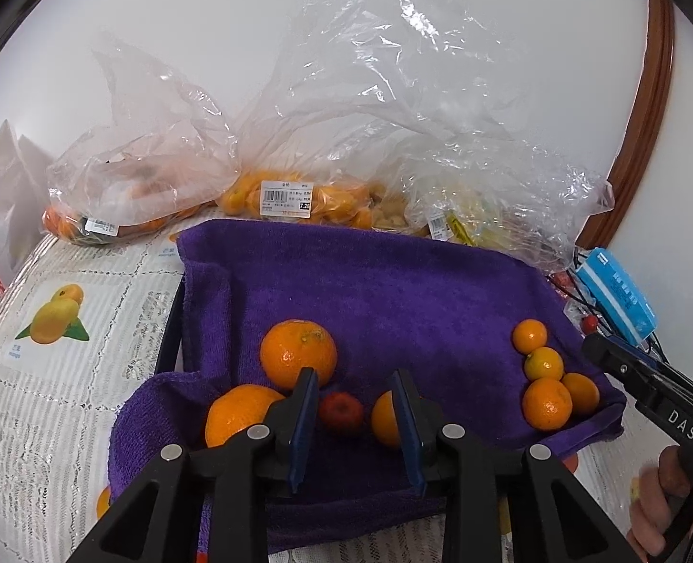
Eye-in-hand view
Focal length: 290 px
Looking through the camera, pixel <436, 273> is about 272 millimetres away.
The distance between the camera and pixel <321, 234> comes out to 237 millimetres.
Comparing how far pixel <317, 105> and pixel <148, 213> are from the camera, the nearer is pixel <317, 105>.
The range from the camera to pixel <584, 456> is 147 millimetres.
From pixel <584, 456> to pixel <317, 105> it is 318 millimetres.
Pixel <453, 143> has a depth from the camera of 236 millimetres.
In this image, the depth of pixel <252, 272> is roughly 218 millimetres.
